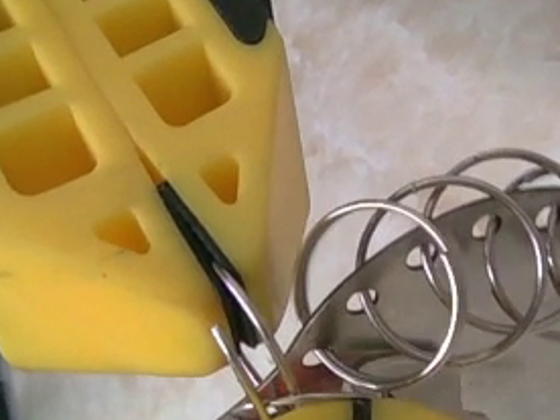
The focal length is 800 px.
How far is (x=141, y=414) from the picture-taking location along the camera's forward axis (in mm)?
430

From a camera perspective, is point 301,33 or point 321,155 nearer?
point 321,155

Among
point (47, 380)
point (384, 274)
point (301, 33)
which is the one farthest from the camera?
point (47, 380)

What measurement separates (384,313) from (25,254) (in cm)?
6.0

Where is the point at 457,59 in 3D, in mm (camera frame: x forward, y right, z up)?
(345, 79, 67)

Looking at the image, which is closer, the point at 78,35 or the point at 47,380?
the point at 78,35

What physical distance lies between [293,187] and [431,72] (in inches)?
10.26

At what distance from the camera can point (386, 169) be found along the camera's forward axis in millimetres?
353

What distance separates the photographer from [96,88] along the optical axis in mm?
104

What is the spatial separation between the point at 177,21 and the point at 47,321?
0.144 ft

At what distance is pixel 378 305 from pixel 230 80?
0.155ft

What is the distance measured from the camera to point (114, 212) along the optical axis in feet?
0.32

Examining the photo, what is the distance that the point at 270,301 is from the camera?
0.335 feet

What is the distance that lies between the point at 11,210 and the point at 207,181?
0.075 feet

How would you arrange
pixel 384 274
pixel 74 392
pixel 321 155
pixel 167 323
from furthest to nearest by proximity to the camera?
pixel 74 392
pixel 321 155
pixel 384 274
pixel 167 323

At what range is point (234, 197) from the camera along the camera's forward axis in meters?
0.10

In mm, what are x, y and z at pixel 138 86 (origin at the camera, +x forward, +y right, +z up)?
(104, -18, 16)

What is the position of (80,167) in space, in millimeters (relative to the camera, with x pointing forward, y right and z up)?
(107, -26, 6)

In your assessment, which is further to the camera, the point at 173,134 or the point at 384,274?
the point at 384,274

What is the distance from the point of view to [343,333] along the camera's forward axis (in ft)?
0.43

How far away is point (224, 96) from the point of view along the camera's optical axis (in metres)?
0.11

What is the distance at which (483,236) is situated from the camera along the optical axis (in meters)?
0.14
